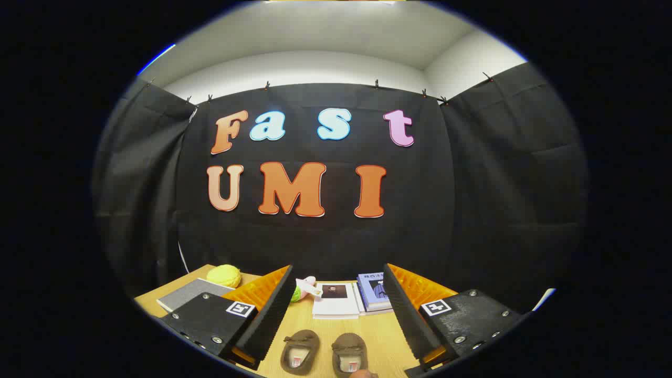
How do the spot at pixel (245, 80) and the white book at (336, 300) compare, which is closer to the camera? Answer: The white book at (336, 300).
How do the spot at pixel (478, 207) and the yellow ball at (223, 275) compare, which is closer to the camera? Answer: The yellow ball at (223, 275).
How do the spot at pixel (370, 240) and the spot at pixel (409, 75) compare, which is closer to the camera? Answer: The spot at pixel (370, 240).
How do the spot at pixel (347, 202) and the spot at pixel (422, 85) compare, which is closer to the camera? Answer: The spot at pixel (347, 202).
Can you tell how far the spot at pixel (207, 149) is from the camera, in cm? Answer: Approx. 87.8 cm.
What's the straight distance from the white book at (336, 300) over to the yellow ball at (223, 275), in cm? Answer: Approx. 49.3 cm.
